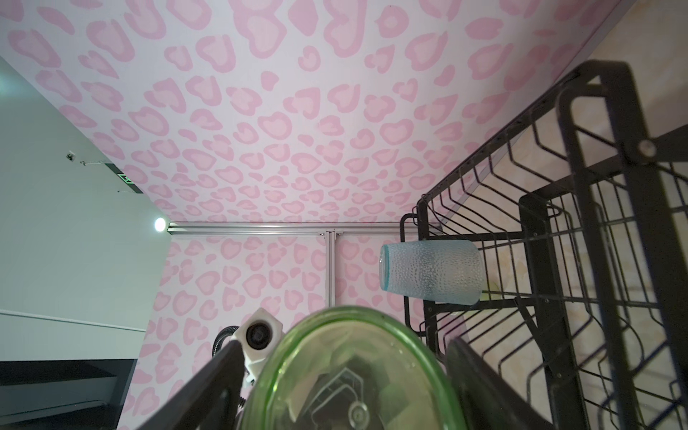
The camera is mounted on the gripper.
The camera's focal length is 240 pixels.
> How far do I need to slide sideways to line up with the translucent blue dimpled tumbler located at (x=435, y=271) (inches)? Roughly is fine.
Around 5 inches right.
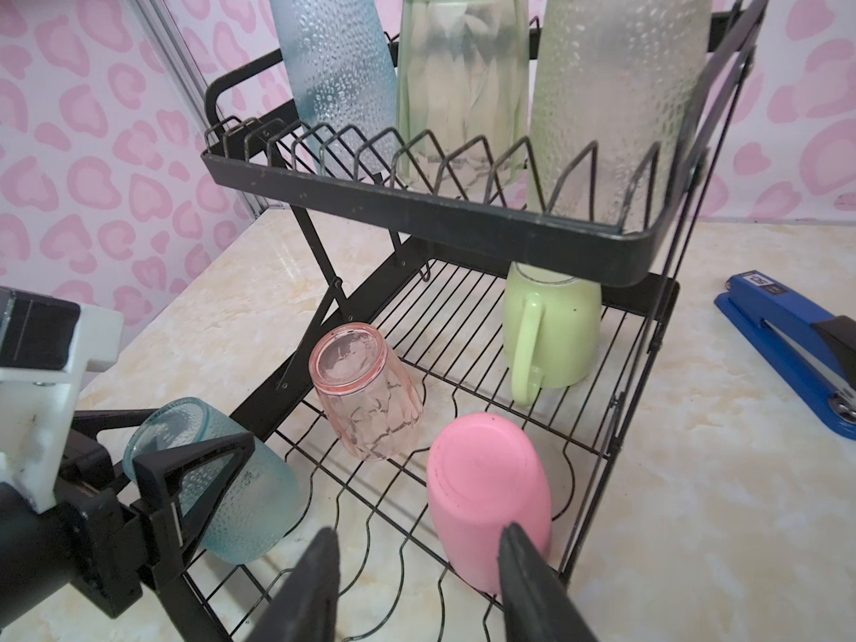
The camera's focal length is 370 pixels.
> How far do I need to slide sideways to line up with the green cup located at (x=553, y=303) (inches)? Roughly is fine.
Around 4 inches right.
